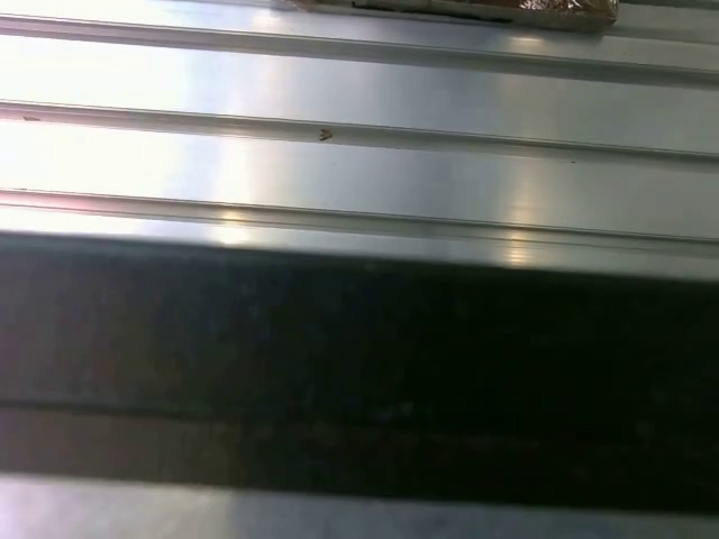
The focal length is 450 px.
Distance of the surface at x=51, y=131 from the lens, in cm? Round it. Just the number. 20
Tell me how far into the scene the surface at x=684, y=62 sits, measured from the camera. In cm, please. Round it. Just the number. 21
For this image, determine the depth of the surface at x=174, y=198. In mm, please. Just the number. 194
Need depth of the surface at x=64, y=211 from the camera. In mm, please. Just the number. 193
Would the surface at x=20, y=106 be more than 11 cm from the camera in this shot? Yes.
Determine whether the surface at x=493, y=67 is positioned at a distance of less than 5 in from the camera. No.
